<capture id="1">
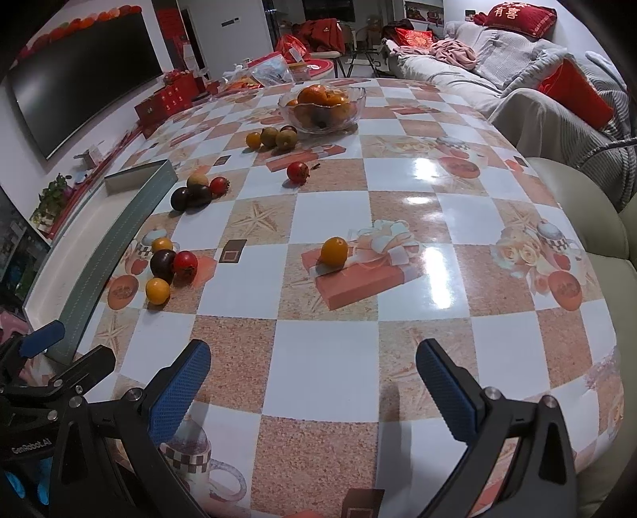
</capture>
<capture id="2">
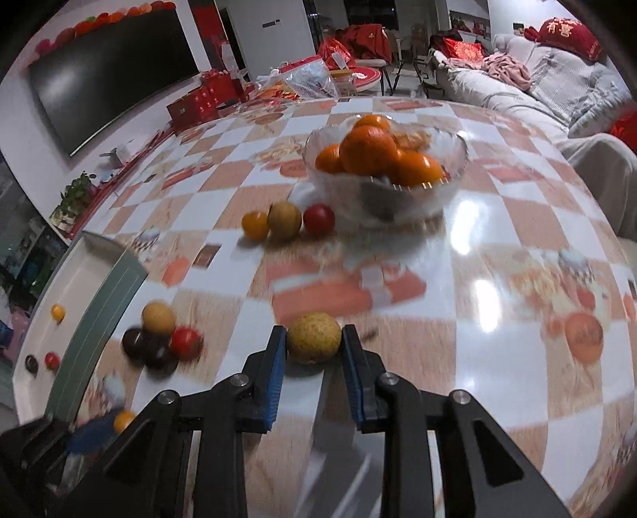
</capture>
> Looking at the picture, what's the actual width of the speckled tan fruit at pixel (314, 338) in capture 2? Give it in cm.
2.5
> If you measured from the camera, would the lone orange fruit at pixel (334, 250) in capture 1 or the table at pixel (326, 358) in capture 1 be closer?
table
